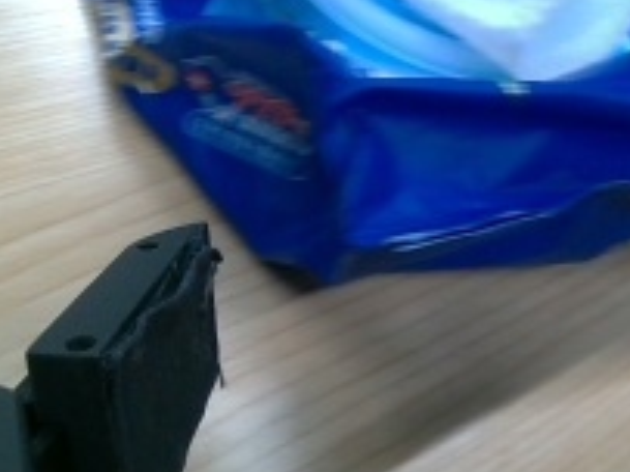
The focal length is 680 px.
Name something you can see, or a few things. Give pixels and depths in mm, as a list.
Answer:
- blue wipes pack (460,150): 109 mm

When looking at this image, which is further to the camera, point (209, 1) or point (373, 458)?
point (209, 1)

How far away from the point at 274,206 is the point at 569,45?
6.7cm

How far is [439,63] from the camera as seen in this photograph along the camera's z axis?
0.13 m

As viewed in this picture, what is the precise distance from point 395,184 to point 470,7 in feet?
0.17

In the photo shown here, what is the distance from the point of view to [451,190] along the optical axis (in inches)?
4.23

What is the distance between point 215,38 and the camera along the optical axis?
0.447 ft

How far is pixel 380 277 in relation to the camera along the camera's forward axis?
14.8cm

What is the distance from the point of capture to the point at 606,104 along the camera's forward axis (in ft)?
0.37

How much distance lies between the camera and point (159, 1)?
186 mm

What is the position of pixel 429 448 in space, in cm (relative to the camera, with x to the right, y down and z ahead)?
(2.2, 4.0, 12.5)

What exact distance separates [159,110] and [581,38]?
93mm

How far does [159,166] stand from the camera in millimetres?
160

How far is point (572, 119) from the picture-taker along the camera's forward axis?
113 mm

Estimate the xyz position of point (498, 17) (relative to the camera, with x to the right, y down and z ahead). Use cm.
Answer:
(3.7, -4.4, 13.3)

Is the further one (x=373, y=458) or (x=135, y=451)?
(x=373, y=458)

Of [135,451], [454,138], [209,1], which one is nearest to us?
[135,451]

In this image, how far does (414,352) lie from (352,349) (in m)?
0.01
